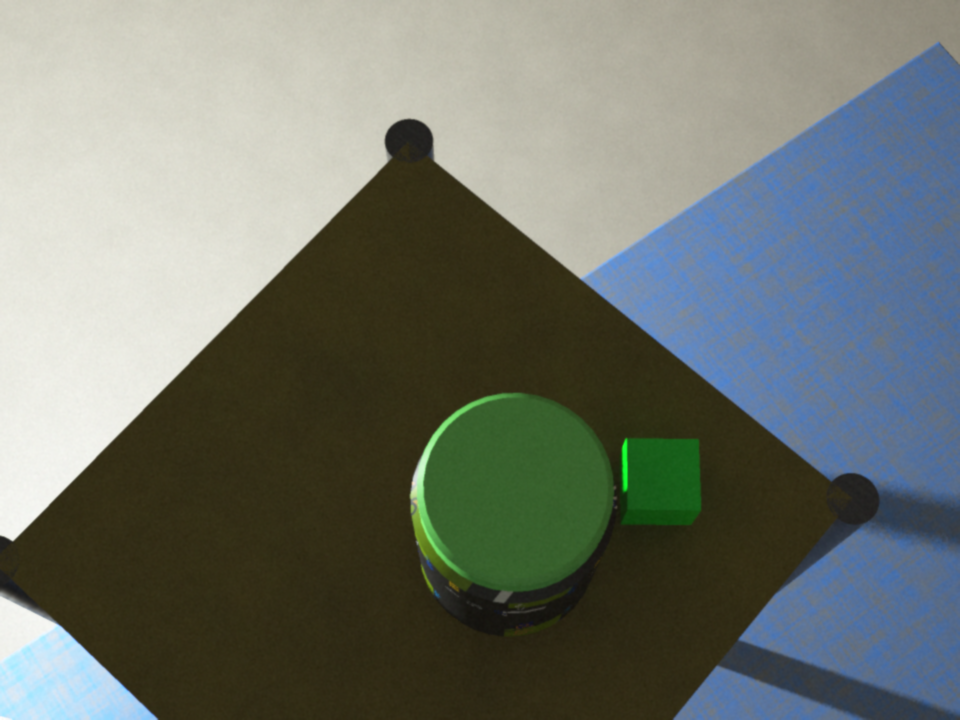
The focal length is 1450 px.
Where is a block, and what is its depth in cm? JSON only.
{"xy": [659, 481], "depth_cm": 52.8}
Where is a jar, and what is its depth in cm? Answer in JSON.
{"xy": [512, 512], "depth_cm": 44.3}
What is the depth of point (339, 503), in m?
0.552
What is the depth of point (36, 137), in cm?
177.2
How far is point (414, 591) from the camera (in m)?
0.542
